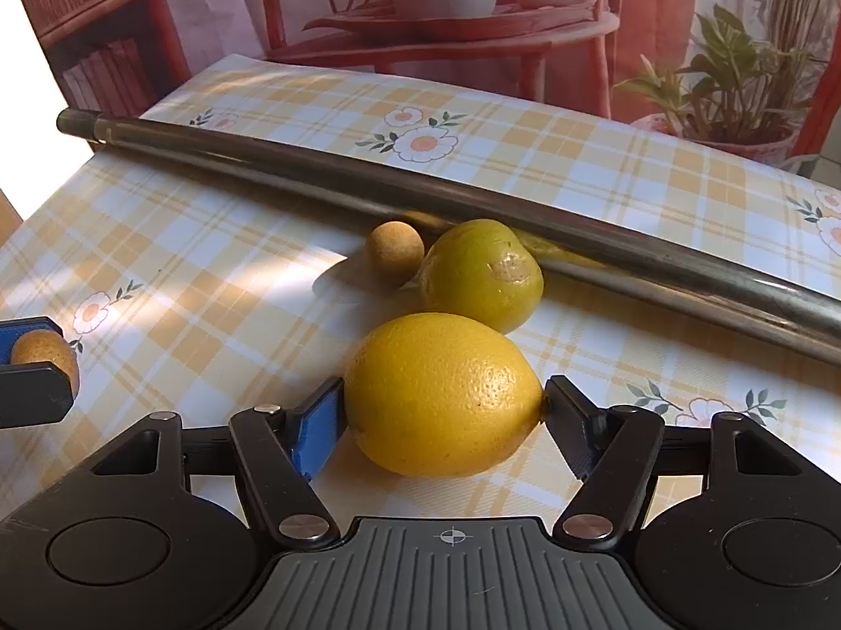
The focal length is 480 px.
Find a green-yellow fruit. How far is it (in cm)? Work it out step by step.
Pixel: (477, 271)
Edges: (427, 254), (542, 290)
Apparent size = √((542 − 427)² + (290 − 254)²) = 121 px
Real size ≈ 4.6 cm
Distance = focal length × real size / apparent size = 480 × 4.6 / 121 = 18.2 cm
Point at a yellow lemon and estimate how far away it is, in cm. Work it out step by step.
Pixel: (442, 396)
Edges: (344, 394), (541, 394)
Apparent size = 541 − 344 = 197 px
Real size ≈ 5.5 cm
Distance = focal length × real size / apparent size = 480 × 5.5 / 197 = 13.4 cm
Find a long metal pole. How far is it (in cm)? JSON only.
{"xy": [668, 274], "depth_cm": 18.0}
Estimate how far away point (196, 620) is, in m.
0.036
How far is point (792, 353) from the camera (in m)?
0.173
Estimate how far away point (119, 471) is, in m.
0.064
